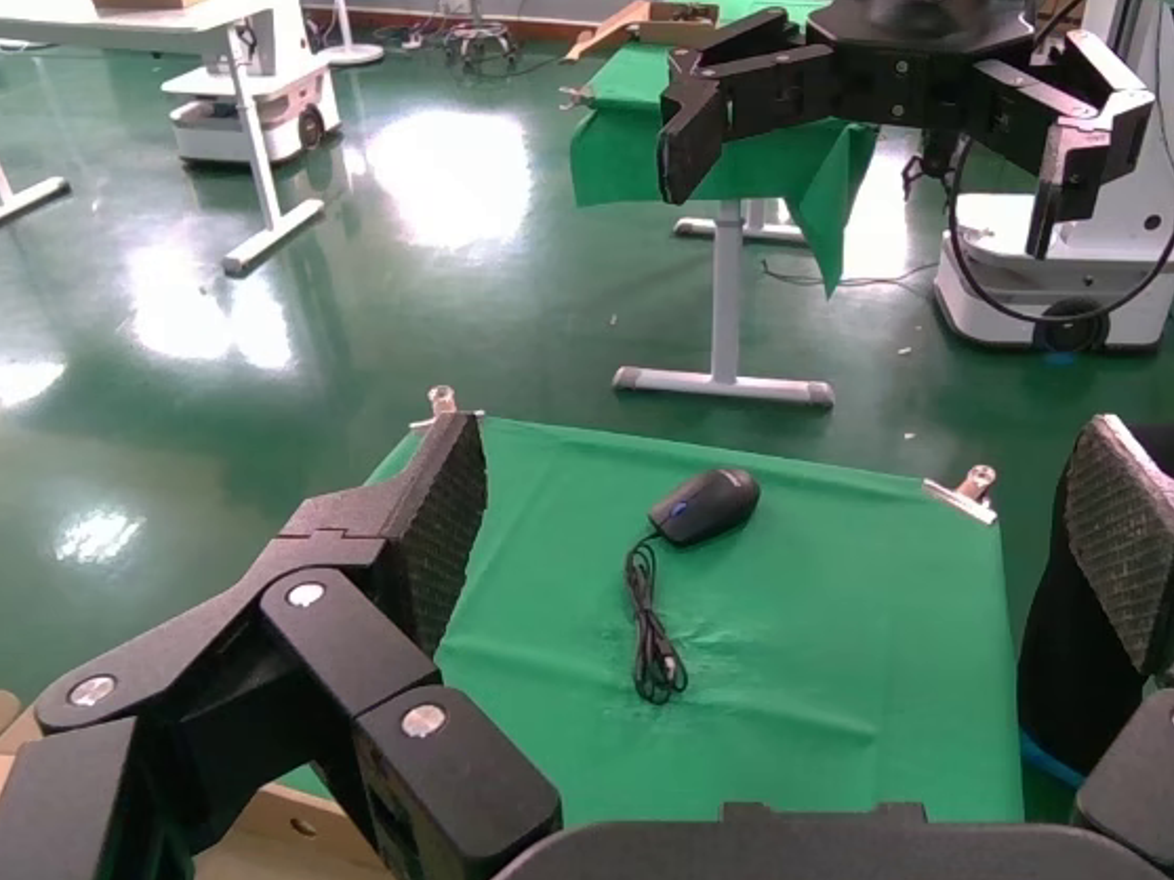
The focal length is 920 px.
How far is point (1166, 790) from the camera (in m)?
0.076
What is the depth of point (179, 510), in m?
1.821
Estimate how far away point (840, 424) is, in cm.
217.3
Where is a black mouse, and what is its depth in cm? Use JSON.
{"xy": [710, 506], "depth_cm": 81.7}
